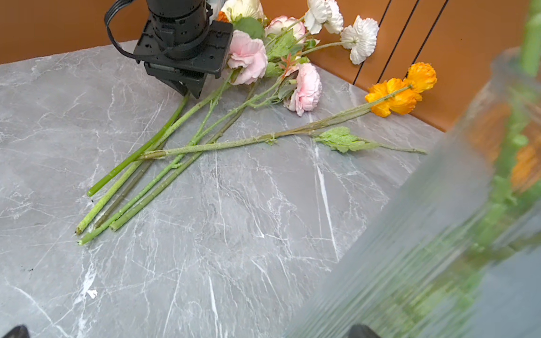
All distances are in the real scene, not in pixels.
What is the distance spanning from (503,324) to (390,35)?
0.528 m

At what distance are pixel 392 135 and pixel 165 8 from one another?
13.94 inches

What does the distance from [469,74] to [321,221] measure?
34.8cm

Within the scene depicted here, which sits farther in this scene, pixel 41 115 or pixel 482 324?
pixel 41 115

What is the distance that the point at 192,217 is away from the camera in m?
0.293

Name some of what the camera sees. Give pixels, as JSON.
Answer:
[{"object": "clear glass vase", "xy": [511, 229]}]

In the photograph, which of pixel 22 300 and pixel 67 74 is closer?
pixel 22 300

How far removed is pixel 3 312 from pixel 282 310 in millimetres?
204

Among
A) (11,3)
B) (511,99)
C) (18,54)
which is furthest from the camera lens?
(18,54)

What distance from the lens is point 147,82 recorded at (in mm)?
449

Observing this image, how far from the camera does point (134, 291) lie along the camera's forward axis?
8.95 inches

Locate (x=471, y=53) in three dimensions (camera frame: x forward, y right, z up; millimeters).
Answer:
(525, 267, 152)

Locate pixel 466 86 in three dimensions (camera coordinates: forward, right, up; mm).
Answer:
(543, 270, 113)

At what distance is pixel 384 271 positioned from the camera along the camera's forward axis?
5.88 inches

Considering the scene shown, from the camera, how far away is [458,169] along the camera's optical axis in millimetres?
125

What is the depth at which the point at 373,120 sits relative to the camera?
0.514 meters

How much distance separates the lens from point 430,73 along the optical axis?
49.3 centimetres

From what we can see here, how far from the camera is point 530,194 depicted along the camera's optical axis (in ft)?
0.359
